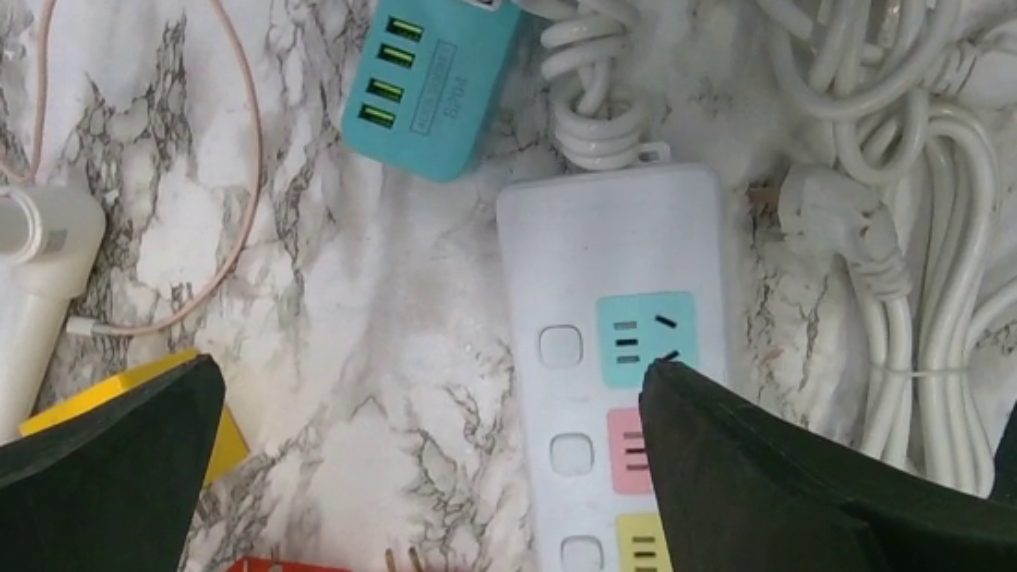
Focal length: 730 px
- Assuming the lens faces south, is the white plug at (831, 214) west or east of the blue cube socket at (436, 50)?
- west
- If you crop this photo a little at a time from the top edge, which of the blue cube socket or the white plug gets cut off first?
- the blue cube socket
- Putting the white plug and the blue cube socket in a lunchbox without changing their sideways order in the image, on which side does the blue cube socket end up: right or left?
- left
